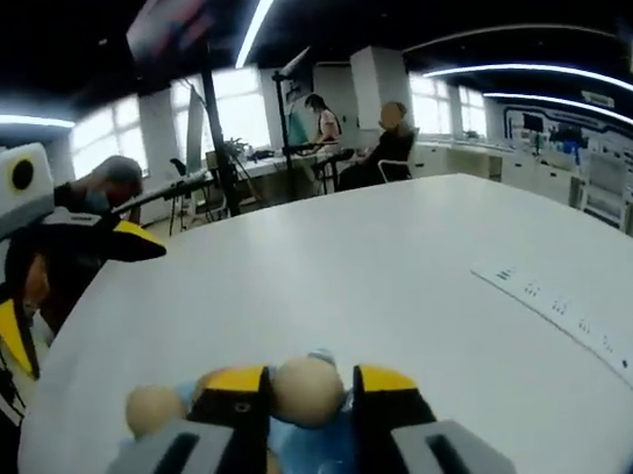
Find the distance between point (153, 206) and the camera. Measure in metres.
about 3.483 metres

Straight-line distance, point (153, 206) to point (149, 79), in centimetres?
about 233.9 centimetres

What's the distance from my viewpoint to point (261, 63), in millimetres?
about 3500 millimetres

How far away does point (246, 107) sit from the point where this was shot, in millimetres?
about 3676 millimetres

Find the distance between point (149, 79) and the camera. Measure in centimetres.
about 282.9 centimetres

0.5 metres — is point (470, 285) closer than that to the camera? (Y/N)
Y

